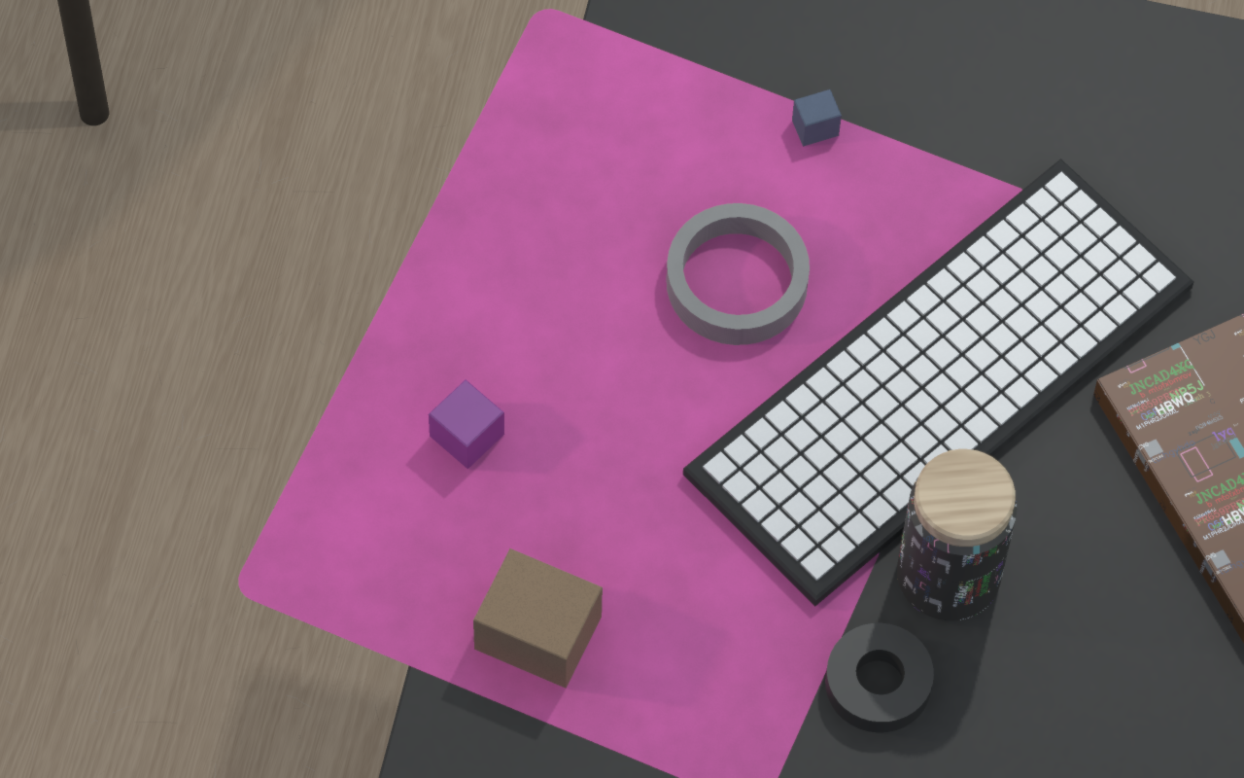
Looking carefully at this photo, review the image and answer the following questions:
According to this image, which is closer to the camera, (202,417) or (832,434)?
(832,434)

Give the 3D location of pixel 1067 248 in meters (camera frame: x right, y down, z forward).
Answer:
(0.307, -0.097, 2.956)

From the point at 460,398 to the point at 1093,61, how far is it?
53.0 centimetres

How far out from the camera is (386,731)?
3770mm

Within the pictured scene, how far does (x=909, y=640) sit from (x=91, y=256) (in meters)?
1.369

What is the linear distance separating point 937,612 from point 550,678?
25.9 centimetres

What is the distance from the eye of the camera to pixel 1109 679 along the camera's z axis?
283.3cm

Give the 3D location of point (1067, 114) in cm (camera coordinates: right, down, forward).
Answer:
(31.4, -19.3, 302.4)

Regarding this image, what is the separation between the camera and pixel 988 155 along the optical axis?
3.008 metres

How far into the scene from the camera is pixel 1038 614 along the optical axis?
112.32 inches

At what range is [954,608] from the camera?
282.5cm

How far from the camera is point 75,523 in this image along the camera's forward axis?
12.644ft

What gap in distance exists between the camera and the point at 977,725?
281.7cm

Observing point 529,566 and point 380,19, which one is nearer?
point 529,566

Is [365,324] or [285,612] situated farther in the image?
[365,324]

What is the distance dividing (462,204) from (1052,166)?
411 millimetres

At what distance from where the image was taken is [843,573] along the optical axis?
2848 mm
